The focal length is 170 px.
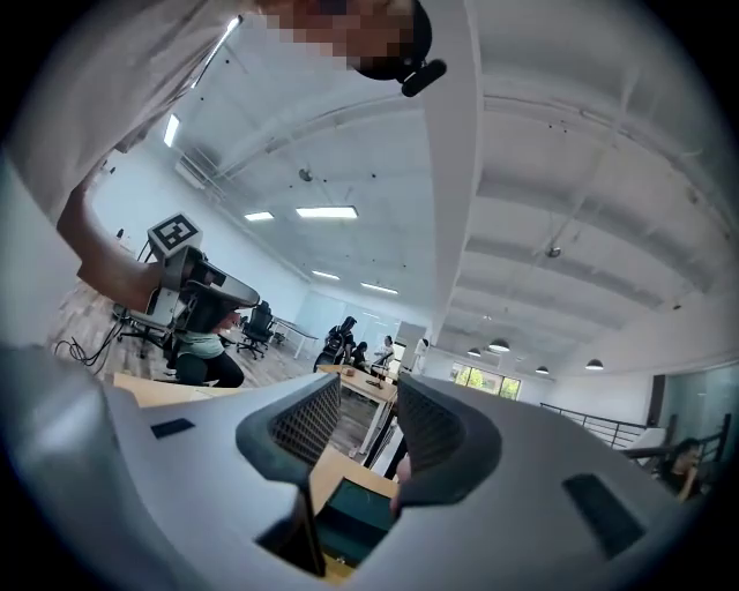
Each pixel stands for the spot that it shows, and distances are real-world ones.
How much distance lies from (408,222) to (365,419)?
368.6cm

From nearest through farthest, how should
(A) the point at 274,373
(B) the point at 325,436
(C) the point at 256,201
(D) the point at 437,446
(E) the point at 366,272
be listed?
1. (D) the point at 437,446
2. (B) the point at 325,436
3. (A) the point at 274,373
4. (C) the point at 256,201
5. (E) the point at 366,272

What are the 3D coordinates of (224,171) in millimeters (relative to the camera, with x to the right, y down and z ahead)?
(-3393, -2835, 2875)

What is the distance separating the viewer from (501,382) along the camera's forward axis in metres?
4.650

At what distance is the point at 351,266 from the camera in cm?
606.7

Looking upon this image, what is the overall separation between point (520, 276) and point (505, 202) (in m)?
1.798

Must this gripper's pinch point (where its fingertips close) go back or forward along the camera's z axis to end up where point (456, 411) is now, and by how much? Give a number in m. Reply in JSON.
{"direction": "back", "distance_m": 0.044}

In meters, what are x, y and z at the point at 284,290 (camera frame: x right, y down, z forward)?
(-2.980, -0.064, 5.772)

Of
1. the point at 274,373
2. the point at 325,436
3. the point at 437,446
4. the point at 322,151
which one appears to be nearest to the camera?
the point at 437,446

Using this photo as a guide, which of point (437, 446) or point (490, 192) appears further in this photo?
point (490, 192)

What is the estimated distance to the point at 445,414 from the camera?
66mm

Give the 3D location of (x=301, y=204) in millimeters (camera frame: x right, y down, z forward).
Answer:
(-1622, -2104, 3787)

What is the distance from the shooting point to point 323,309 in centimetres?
595.6

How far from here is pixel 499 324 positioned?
15.150ft

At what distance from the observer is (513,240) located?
2.464 metres

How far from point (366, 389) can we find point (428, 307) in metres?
4.030

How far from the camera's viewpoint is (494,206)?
209.2 cm

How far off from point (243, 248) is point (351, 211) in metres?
3.960

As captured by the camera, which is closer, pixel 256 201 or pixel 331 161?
pixel 331 161

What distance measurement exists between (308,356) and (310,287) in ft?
8.012

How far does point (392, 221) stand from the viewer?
11.105 ft

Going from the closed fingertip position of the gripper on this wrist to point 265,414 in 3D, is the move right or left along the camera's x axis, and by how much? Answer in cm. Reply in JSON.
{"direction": "left", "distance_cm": 3.6}

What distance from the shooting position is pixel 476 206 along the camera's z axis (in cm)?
226.9

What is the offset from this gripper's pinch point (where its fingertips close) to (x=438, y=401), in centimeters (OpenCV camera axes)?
(4.0, 0.0, -3.3)

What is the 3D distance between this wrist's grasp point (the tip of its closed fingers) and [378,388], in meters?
2.289

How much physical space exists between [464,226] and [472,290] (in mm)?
3507
